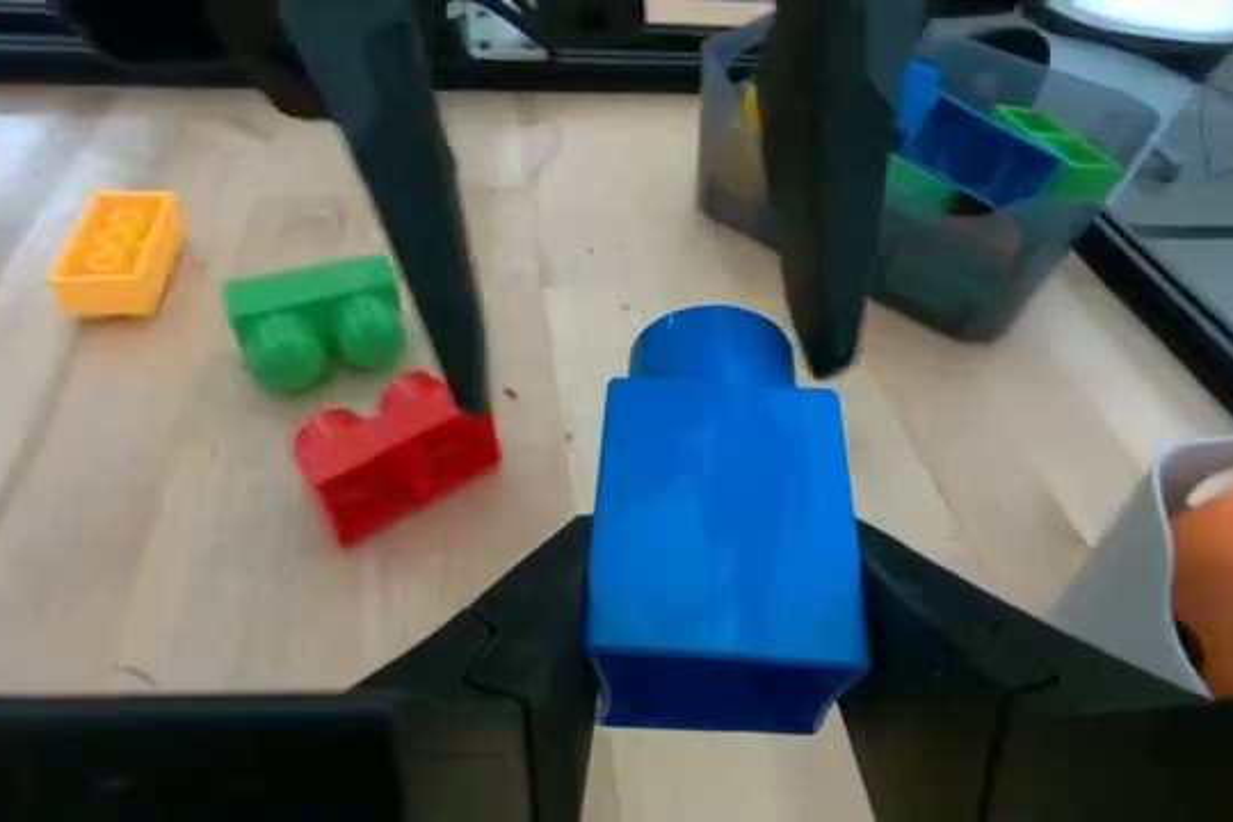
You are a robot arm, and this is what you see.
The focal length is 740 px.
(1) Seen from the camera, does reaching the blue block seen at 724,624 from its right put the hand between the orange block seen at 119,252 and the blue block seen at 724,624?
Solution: no
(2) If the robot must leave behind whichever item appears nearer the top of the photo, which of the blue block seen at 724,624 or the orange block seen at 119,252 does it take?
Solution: the blue block
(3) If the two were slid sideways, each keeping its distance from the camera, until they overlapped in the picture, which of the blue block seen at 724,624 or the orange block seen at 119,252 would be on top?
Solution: the blue block
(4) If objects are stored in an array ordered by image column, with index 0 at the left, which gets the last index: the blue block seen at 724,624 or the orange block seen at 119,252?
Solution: the blue block
